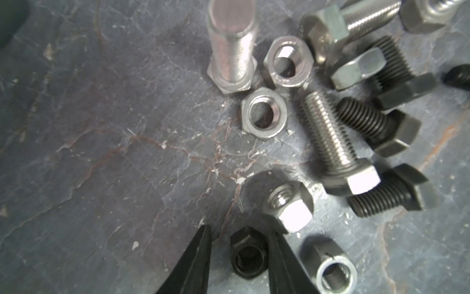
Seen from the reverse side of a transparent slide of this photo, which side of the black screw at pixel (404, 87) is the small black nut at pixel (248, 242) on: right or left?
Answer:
right
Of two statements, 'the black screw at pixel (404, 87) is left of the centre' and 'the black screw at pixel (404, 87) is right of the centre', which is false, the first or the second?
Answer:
the first
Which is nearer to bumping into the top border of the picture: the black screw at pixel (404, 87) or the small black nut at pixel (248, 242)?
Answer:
the black screw
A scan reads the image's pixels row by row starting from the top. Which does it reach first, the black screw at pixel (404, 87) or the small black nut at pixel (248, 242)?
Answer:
the black screw
